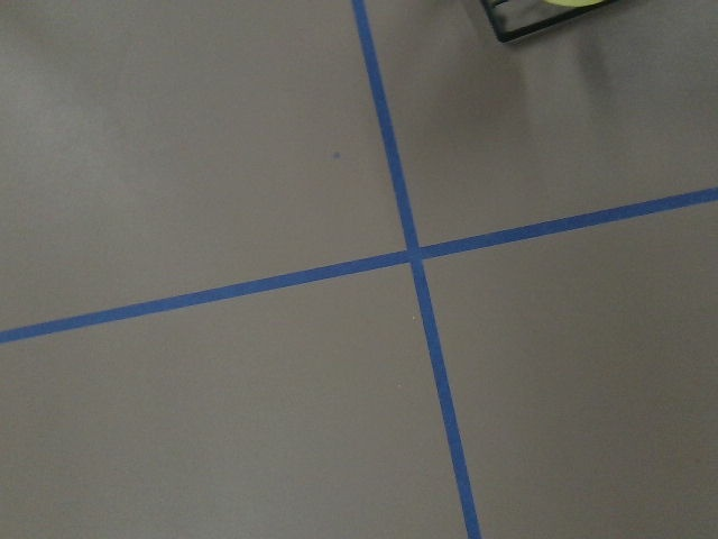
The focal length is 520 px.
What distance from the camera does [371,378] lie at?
41.4 cm

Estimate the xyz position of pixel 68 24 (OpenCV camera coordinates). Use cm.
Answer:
(-24.6, -21.0, 43.9)

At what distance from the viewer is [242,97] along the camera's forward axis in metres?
0.43

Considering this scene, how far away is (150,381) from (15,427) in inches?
4.87

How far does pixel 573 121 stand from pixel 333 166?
19.2cm

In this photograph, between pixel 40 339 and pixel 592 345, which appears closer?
pixel 592 345

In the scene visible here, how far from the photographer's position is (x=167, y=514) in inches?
16.64

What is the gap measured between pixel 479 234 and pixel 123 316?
0.30 m

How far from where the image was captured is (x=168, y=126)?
431mm

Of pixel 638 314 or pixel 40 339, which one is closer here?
pixel 638 314

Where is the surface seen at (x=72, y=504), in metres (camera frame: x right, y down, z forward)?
(-0.237, 0.192, 0.428)

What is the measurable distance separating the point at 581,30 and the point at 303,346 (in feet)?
1.09

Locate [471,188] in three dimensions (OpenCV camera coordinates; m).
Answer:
(0.089, -0.066, 0.413)

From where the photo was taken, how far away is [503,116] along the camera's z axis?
0.41 metres

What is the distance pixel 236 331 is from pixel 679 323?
347 mm

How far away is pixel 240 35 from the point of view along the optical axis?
1.407ft

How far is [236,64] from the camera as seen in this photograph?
1.407 ft

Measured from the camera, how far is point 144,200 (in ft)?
1.41

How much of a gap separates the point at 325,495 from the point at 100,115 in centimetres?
36.4

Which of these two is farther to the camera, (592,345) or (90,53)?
(90,53)

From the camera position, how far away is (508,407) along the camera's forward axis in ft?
1.33
